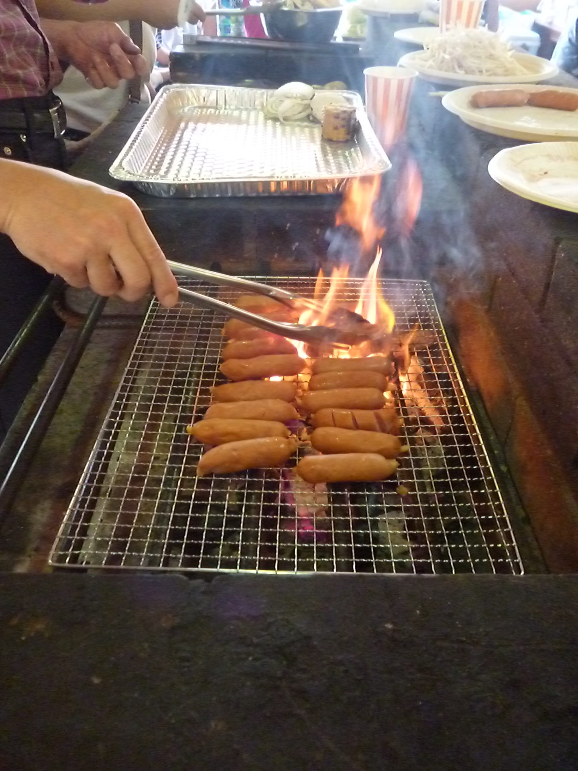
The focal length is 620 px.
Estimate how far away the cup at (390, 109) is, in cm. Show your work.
Edge pixels: (404, 68), (386, 152)
Real size: about 10.5 cm
Size in pixels = sqrt((404 - 386)^2 + (152 - 68)^2) = 86 px
Distance = focal length * real size / size in pixels = 620 * 10.5 / 86 = 75.7 cm
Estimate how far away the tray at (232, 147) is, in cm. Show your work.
Edge pixels: (109, 167), (390, 167)
Real size: about 32.6 cm
Size in pixels = 390 - 109 = 281 px
Distance = focal length * real size / size in pixels = 620 * 32.6 / 281 = 71.9 cm
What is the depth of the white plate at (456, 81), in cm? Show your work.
Edge pixels: (400, 67), (557, 69)
Real size: about 26.3 cm
Size in pixels = sqrt((557 - 400)^2 + (69 - 67)^2) = 157 px
Distance = focal length * real size / size in pixels = 620 * 26.3 / 157 = 103.9 cm
